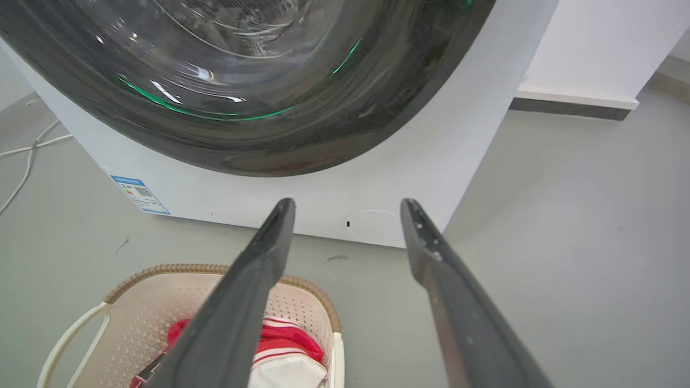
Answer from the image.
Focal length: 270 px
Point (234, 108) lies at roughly 32 cm from the camera.
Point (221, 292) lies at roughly 7 cm from the camera.
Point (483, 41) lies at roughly 23 cm from the camera.
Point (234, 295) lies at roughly 7 cm from the camera.
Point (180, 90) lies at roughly 32 cm from the camera.
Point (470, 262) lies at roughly 53 cm from the camera.
